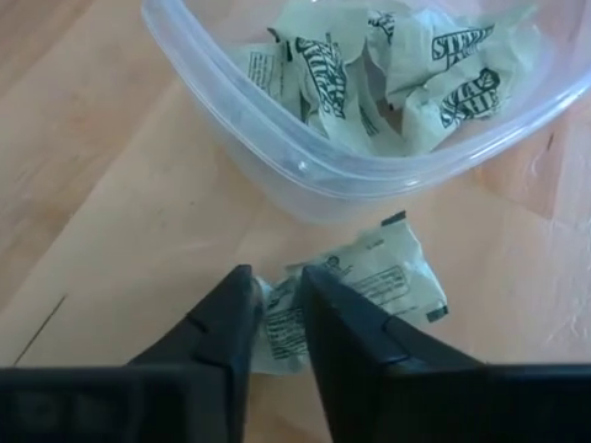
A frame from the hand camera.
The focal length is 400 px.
Quick one: the green-white paper packet near 467,92 narrower than 4 cm?

yes

How must the pale green packet near 437,38 translate in the camera frame (left/right, up/down, forward/back) to arrive where the green-white paper packet near 467,92 is? Give it in cm.

right by 0.9 cm, then down by 1.8 cm, then back by 0.1 cm

